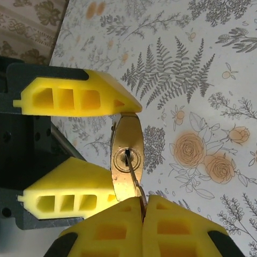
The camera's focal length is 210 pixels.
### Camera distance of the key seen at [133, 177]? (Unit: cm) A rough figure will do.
Estimated at 11cm.

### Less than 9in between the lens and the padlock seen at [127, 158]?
yes

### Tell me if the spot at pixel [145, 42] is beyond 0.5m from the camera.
no

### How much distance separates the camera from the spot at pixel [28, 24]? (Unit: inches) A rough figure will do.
It's roughly 24in from the lens.

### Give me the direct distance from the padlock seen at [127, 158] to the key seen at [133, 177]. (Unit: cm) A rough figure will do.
That's roughly 1cm.

